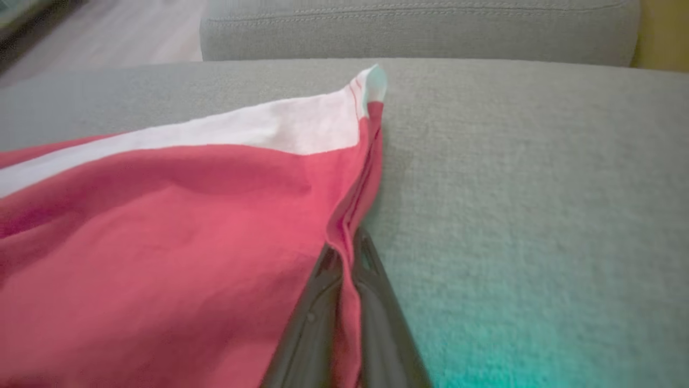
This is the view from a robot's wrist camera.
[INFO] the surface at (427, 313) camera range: 3.4 in
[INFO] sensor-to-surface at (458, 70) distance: 6.1 in
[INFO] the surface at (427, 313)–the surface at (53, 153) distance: 8.0 in
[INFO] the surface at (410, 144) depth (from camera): 4.9 in
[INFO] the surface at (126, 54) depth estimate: 42.4 in
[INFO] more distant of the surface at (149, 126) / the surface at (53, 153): the surface at (149, 126)
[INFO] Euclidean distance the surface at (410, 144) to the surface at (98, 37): 73.6 in
